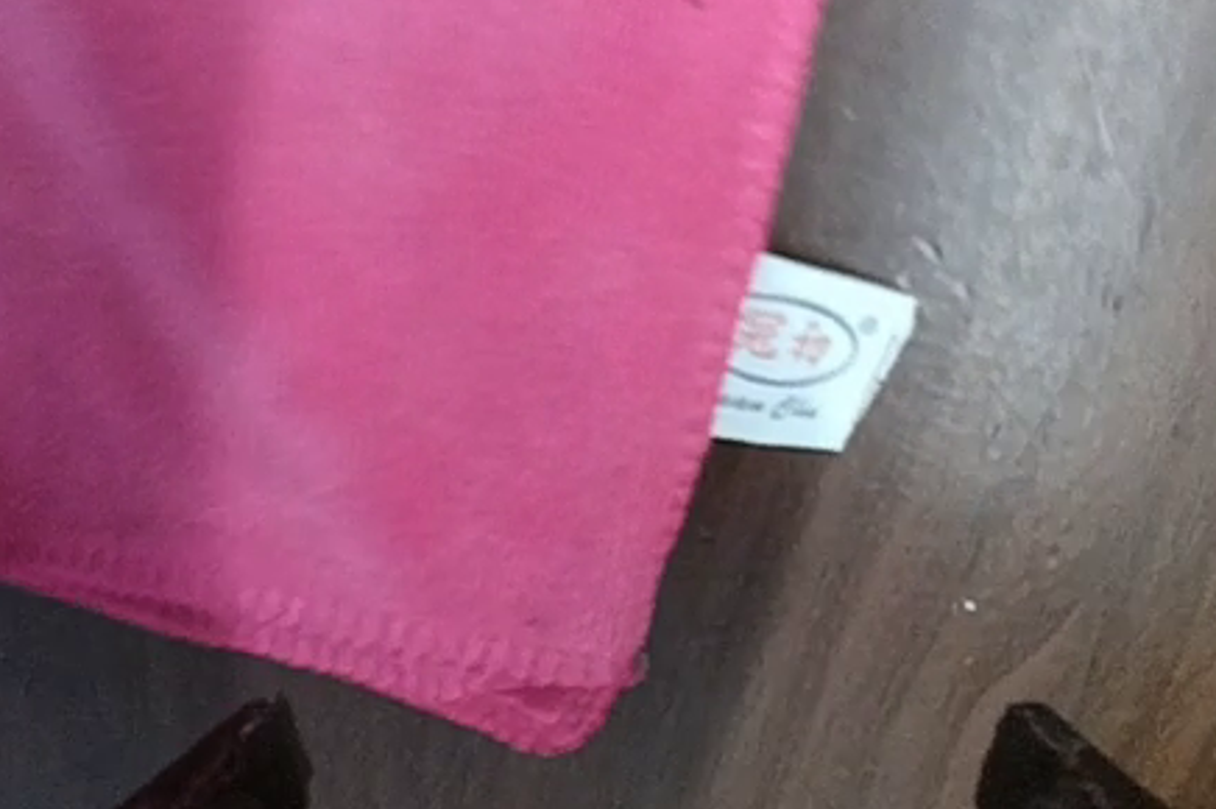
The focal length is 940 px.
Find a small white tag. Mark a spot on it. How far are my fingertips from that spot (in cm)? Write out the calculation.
Where the fingertips would meet: pixel (644, 765), depth ≈ 9.3 cm
Small white tag: pixel (810, 355), depth ≈ 12.5 cm
Ahead = object depth - fingertip depth = 12.5 - 9.3 = 3.2 cm
Right of the fingertips ≈ 2.3 cm
Down from the fingertips ≈ -4.3 cm
Distance = sqrt(ahead^2 + right^2 + down^2) = sqrt(3.2^2 + 2.3^2 + (-4.3)^2) = 5.8 cm
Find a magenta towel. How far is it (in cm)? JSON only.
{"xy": [277, 85], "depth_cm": 10.6}
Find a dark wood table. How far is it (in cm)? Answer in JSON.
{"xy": [1169, 140], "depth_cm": 11.8}
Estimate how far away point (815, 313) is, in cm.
12.3
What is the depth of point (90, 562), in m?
0.120
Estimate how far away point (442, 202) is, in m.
0.109
